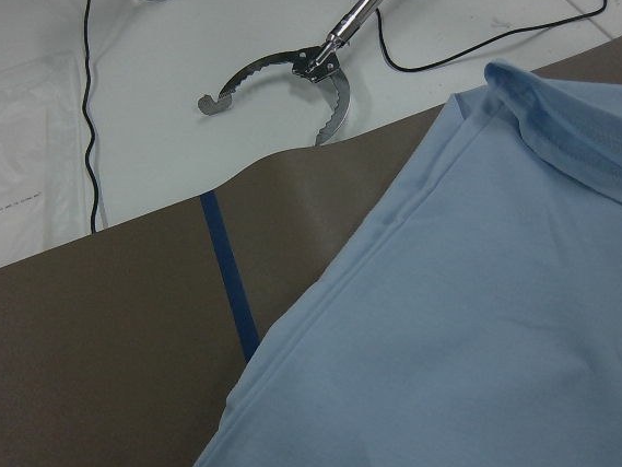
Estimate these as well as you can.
The scene depth at the spot at (411, 20) is 56 cm.
The distance from the camera to the spot at (78, 56) is 62 cm.
Along the camera's viewing axis, the spot at (126, 190) is 49 cm out.
The spot at (251, 91) appears at a camera distance of 54 cm.
